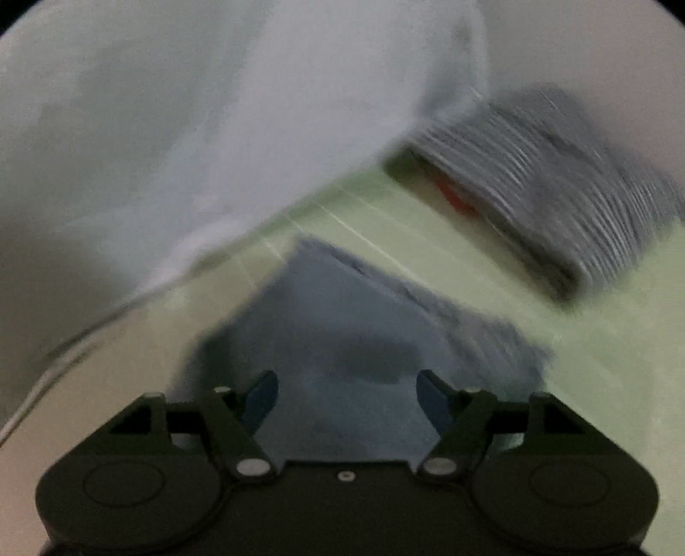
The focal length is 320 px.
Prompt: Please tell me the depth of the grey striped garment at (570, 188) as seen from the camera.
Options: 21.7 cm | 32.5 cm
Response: 21.7 cm

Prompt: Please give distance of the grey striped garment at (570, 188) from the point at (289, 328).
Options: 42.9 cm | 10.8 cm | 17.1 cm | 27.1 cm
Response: 27.1 cm

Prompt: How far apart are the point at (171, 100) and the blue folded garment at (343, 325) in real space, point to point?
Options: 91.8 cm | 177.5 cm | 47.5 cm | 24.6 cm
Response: 24.6 cm

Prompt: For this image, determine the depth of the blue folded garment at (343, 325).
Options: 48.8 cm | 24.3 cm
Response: 24.3 cm

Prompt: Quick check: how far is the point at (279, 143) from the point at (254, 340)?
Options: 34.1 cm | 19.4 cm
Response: 19.4 cm

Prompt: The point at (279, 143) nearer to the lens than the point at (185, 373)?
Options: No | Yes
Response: No

